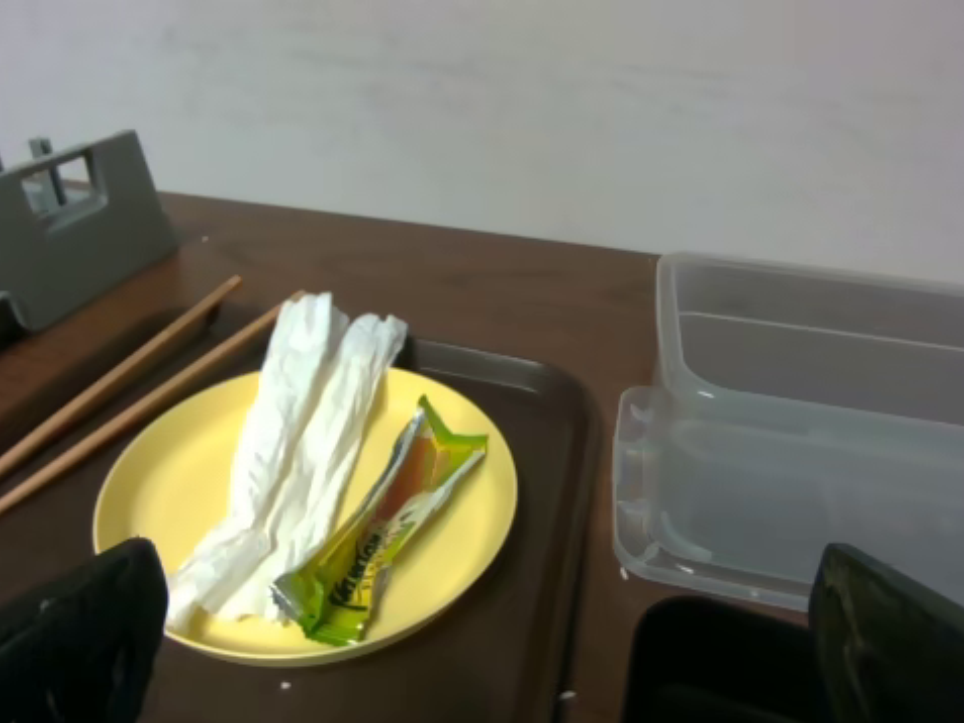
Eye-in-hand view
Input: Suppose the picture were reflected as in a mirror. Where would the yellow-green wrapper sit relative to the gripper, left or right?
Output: right
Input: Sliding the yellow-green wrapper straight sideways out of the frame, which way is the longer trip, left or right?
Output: right
